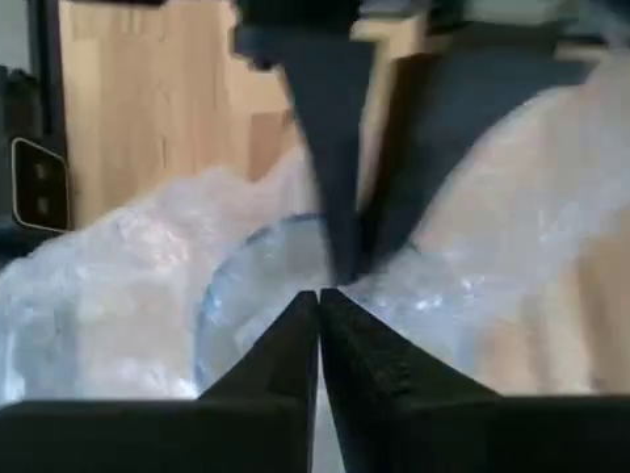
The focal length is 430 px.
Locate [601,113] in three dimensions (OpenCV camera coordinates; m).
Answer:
(0.157, -0.068, 0.244)

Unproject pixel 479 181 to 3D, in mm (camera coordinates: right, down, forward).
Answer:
(88, -29, 236)

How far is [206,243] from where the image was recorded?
0.221 meters

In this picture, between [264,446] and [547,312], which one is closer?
[264,446]

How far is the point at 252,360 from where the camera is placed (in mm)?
66

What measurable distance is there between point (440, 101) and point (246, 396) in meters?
0.068

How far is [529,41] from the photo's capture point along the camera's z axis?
7.8cm

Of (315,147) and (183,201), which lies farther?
(183,201)

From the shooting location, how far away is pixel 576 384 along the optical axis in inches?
8.93

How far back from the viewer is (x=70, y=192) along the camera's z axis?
0.740ft

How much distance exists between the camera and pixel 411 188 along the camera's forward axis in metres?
0.099

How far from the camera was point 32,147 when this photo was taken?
195 mm

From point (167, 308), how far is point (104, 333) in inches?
1.37

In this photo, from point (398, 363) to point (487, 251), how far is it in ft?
0.602

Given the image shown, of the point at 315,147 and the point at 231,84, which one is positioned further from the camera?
the point at 231,84

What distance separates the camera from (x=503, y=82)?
0.085 meters
